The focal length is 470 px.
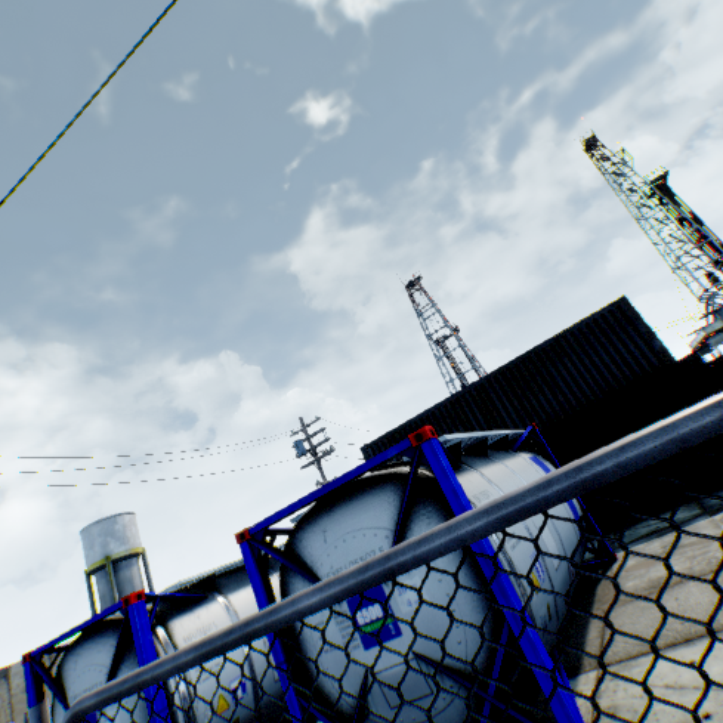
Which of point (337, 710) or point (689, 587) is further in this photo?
point (689, 587)

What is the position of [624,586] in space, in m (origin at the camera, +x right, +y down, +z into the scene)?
(4.29, 3.66, 8.24)

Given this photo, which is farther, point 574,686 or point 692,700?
point 574,686

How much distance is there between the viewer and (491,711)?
15.6 ft

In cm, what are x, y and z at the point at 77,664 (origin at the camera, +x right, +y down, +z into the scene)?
(-441, 467, 757)

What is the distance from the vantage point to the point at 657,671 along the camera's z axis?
17.0 feet

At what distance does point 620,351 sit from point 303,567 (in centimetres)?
1532

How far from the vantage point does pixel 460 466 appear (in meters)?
6.58

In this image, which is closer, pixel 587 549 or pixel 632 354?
pixel 587 549

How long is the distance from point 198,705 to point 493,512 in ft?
26.0

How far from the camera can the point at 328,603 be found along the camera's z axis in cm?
134

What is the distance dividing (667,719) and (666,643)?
5.03 ft

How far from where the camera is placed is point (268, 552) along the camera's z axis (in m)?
5.96

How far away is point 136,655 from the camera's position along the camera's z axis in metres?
7.08

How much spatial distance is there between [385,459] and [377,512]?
2.05 ft

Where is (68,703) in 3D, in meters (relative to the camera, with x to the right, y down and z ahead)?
(-4.45, 5.14, 7.45)

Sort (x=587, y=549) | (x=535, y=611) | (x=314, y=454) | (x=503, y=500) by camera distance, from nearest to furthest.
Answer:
1. (x=503, y=500)
2. (x=535, y=611)
3. (x=587, y=549)
4. (x=314, y=454)

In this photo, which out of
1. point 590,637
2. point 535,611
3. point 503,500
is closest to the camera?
point 503,500

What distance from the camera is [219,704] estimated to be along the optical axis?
736 cm

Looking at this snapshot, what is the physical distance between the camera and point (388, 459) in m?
5.34

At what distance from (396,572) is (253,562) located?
5357 mm

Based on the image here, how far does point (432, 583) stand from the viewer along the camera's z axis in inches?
197

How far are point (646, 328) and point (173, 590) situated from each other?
16409 millimetres
